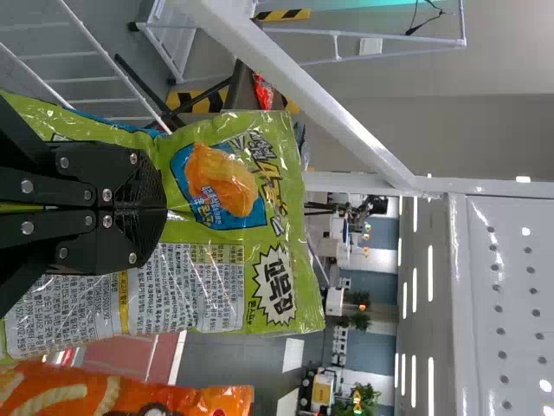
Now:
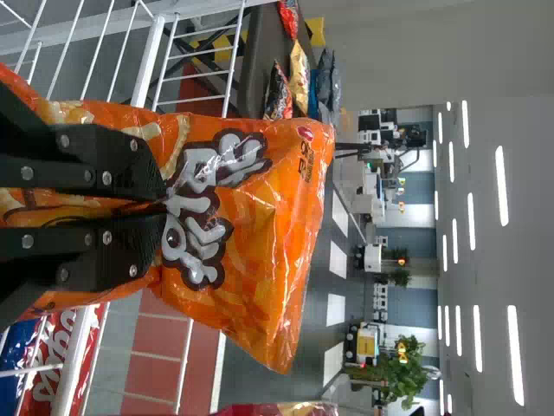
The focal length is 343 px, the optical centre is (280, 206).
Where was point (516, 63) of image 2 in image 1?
[468, 149]
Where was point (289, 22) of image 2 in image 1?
[264, 99]
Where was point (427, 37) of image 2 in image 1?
[392, 118]
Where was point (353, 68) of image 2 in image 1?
[324, 135]
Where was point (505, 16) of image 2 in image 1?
[459, 110]
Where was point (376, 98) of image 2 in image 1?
[343, 163]
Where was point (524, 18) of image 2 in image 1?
[474, 115]
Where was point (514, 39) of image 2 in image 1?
[467, 130]
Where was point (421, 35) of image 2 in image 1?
[386, 116]
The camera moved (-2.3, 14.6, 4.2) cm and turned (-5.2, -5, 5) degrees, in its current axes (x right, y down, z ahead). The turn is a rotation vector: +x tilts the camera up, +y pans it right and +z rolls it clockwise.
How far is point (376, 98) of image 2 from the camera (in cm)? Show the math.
Same point in image 1: (343, 163)
Lens distortion: small
With the camera's turn undone = (343, 163) rotated by (5.2, 5, -5) degrees = (370, 123)
Parallax in y = 123 - 98 = 25 px
Pixels from centre = 123 - 206 = -83 px
Depth = (focal length * move down - pixels from centre * move ahead) / parallax = (343 * 14.6 - (-83) * 4.2) / 25 = (5007.8 - (-348.6)) / 25 = 5356.4 / 25 = 214.3 cm
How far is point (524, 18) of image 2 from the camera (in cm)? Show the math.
Same point in image 1: (474, 115)
Lens distortion: small
With the camera's turn undone = (474, 115) rotated by (5.2, 5, -5) degrees = (512, 55)
Parallax in y = 55 - 18 = 37 px
Pixels from centre = 55 - 206 = -151 px
Depth = (focal length * move down - pixels from centre * move ahead) / parallax = (343 * 14.6 - (-151) * 4.2) / 37 = (5007.8 - (-634.2)) / 37 = 5642 / 37 = 152.5 cm
